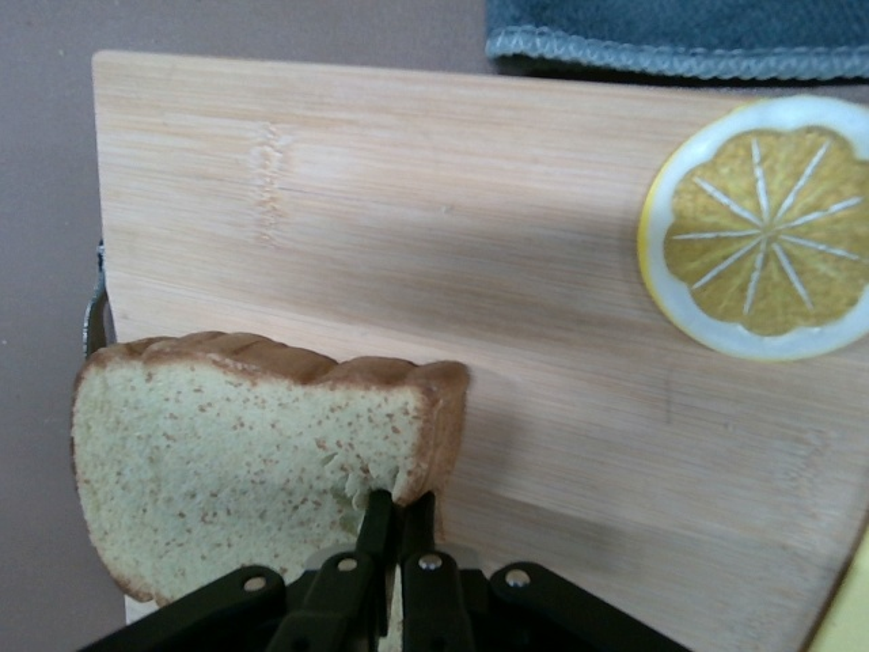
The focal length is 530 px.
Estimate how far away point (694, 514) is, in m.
0.142
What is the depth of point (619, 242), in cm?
13.2
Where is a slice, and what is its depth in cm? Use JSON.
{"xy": [231, 451], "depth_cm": 16.4}
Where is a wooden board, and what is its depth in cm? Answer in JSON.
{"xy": [336, 211], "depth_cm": 15.5}
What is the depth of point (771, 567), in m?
0.138
